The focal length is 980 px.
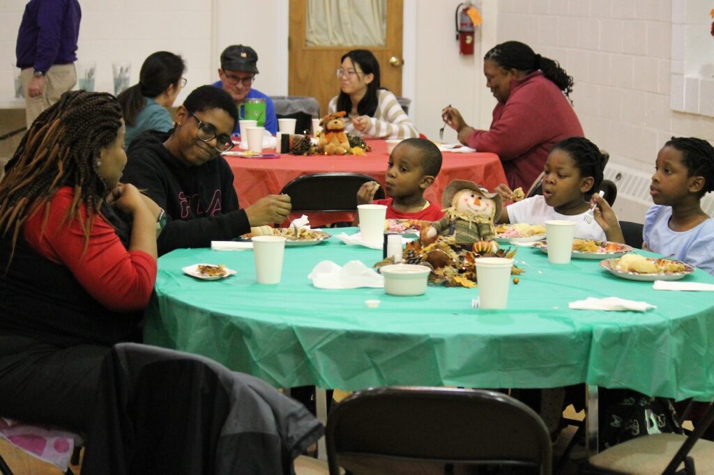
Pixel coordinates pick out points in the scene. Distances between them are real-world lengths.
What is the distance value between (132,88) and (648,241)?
2.89 meters

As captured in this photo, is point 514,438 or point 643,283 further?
point 643,283

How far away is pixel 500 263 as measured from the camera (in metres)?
2.33

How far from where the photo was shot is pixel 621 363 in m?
2.25

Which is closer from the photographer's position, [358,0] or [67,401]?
[67,401]

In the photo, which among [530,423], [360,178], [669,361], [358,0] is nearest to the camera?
[530,423]

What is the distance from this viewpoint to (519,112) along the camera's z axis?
5289 mm

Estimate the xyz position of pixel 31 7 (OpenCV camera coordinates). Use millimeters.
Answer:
(-2608, -1843, 7809)

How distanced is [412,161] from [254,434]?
2.13 metres

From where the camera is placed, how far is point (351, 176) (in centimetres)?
457

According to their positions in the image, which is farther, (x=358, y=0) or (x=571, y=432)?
(x=358, y=0)

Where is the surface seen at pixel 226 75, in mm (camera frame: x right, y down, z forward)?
(-809, -1008, 6070)

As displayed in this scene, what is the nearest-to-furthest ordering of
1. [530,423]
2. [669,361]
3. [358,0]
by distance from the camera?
1. [530,423]
2. [669,361]
3. [358,0]

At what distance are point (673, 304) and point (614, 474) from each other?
45 centimetres

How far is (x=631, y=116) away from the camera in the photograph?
6.43 meters

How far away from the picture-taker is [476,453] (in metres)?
2.00

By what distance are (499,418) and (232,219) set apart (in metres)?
1.50

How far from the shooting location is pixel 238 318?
231cm

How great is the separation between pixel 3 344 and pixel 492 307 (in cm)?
123

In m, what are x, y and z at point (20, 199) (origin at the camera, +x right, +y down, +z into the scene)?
(-0.84, -0.09, 2.42)

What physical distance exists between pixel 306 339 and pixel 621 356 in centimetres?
73

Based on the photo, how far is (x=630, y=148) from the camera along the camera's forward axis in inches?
254

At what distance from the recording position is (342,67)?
6.35 meters
